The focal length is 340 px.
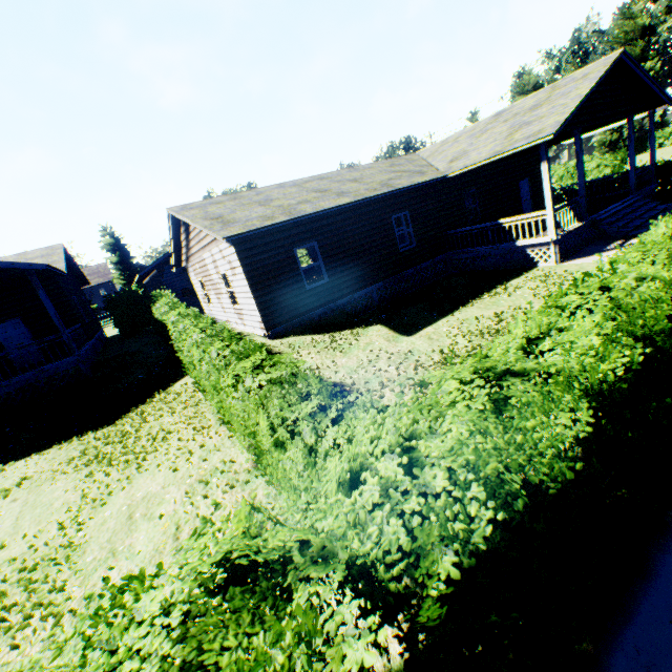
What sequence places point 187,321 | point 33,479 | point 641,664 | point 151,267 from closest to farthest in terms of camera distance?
point 641,664
point 33,479
point 187,321
point 151,267

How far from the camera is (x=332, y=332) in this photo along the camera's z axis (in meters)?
12.0

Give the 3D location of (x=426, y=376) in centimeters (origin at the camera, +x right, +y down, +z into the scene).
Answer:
(94, 42, 349)

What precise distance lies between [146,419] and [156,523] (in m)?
4.03

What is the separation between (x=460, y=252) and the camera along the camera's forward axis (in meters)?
15.9

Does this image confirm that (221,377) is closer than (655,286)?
No

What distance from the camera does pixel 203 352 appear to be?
27.8ft

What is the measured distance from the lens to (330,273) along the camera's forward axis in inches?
524

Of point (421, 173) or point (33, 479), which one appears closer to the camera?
point (33, 479)

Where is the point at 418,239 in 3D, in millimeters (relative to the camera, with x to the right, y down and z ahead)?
(3831, -4466, 15617)

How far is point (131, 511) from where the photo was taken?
6.14m

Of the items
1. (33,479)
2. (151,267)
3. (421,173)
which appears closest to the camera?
(33,479)

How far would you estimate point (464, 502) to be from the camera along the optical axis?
83.0 inches

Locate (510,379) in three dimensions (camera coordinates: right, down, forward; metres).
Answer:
(1.75, 0.44, 3.37)

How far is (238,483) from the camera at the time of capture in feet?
19.9

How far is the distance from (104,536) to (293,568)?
5.49 metres

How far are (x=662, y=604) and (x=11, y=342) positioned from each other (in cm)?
2233

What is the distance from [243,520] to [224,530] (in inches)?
6.8

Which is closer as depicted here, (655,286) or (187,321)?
(655,286)

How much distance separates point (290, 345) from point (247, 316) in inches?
114

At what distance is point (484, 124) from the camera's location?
16688mm

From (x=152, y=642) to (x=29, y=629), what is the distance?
450cm

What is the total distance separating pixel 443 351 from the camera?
854cm
